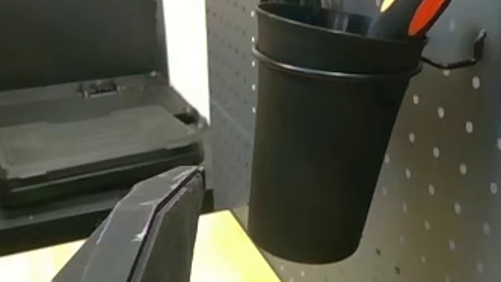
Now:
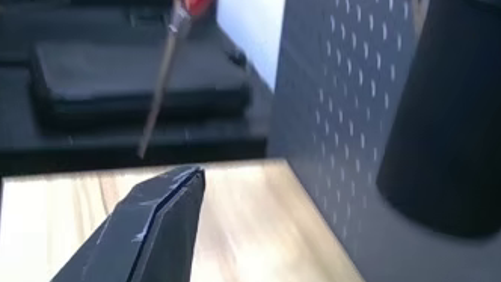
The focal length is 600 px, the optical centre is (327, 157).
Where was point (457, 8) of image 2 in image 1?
[276, 77]
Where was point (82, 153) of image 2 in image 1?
[42, 228]
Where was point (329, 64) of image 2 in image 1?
[249, 118]
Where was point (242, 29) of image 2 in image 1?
[190, 89]
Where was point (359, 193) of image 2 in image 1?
hidden
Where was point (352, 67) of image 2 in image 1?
hidden
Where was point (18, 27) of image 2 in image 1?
out of view
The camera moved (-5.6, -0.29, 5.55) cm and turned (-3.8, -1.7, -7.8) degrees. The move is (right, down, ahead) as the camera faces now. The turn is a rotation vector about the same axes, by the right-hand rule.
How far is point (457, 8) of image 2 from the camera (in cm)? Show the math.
Match in image 1: (276, 77)
Lens distortion: small
Without the rotation = (276, 77) rotated by (3.8, 1.7, 7.8) degrees = (308, 31)
Parallax in x = 308 − 457 = -149 px
Pixels from centre = 308 − 327 = -19 px
Depth = (focal length × move right − pixels from centre × move ahead) ÷ parallax = (600 × (-5.6) − (-19) × 5.55) ÷ (-149) = (-3360 − (-105.45)) ÷ (-149) = -3254.55 ÷ (-149) = 21.8 cm
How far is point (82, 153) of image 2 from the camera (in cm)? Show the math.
Match in image 1: (42, 228)
Lens distortion: small
Without the rotation = (42, 228) rotated by (3.8, 1.7, 7.8) degrees = (60, 150)
Parallax in x = 60 − 82 = -22 px
Pixels from centre = 60 − 327 = -267 px
Depth = (focal length × move right − pixels from centre × move ahead) ÷ parallax = (600 × (-5.6) − (-267) × 5.55) ÷ (-22) = (-3360 − (-1481.85)) ÷ (-22) = -1878.15 ÷ (-22) = 85.4 cm
